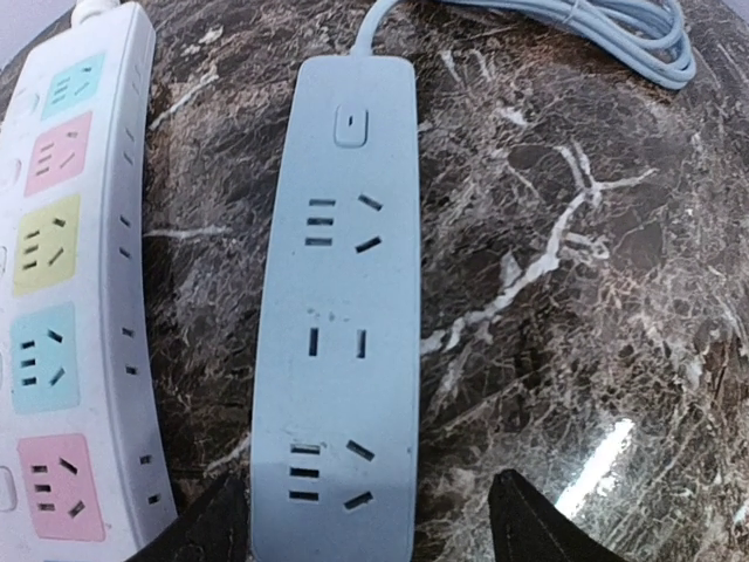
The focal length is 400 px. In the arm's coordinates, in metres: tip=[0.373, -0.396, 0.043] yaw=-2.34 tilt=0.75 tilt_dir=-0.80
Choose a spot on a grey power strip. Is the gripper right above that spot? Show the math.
Grey power strip: pixel (336, 375)
Going straight down, the gripper lands at: (374, 495)
Error right in the picture: about -0.009 m
Error up in the picture: about 0.033 m
Picture right, in the arm's axes = (cos(yaw), sin(yaw)) = (cos(-2.34), sin(-2.34)) = (-0.696, -0.718)
Picture up, in the arm's axes = (-sin(yaw), cos(yaw)) = (0.718, -0.696)
Move = error right * picture right + error up * picture up = -0.009 * (-0.696, -0.718) + 0.033 * (0.718, -0.696) = (0.030, -0.017) m
Target = tip + move = (0.373, -0.396) + (0.030, -0.017) = (0.403, -0.413) m
Distance to move = sqrt(0.030^2 + (-0.017)^2) = 0.034 m
Lined up (within 0.02 m)? 0.034 >= 0.02, so no
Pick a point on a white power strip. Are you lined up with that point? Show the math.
White power strip: pixel (84, 479)
Going straight down, the gripper lands at: (374, 495)
Error right in the picture: about -0.086 m
Error up in the picture: about -0.003 m
Picture right, in the arm's axes = (cos(yaw), sin(yaw)) = (cos(-2.34), sin(-2.34)) = (-0.696, -0.718)
Picture up, in the arm's axes = (-sin(yaw), cos(yaw)) = (0.718, -0.696)
Move = error right * picture right + error up * picture up = -0.086 * (-0.696, -0.718) + (-0.003) * (0.718, -0.696) = (0.058, 0.064) m
Target = tip + move = (0.373, -0.396) + (0.058, 0.064) = (0.431, -0.332) m
Distance to move = sqrt(0.058^2 + 0.064^2) = 0.086 m
Lined up (within 0.02 m)? 0.086 >= 0.02, so no
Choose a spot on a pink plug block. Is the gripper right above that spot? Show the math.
Pink plug block: pixel (59, 479)
Going straight down, the gripper lands at: (374, 495)
Error right in the picture: about -0.098 m
Error up in the picture: about -0.005 m (measured parallel to the ground, though from here the point appears above the landing spot)
Picture right, in the arm's axes = (cos(yaw), sin(yaw)) = (cos(-2.34), sin(-2.34)) = (-0.696, -0.718)
Picture up, in the arm's axes = (-sin(yaw), cos(yaw)) = (0.718, -0.696)
Move = error right * picture right + error up * picture up = -0.098 * (-0.696, -0.718) + (-0.005) * (0.718, -0.696) = (0.065, 0.074) m
Target = tip + move = (0.373, -0.396) + (0.065, 0.074) = (0.438, -0.322) m
Distance to move = sqrt(0.065^2 + 0.074^2) = 0.098 m
Lined up (within 0.02 m)? 0.098 >= 0.02, so no
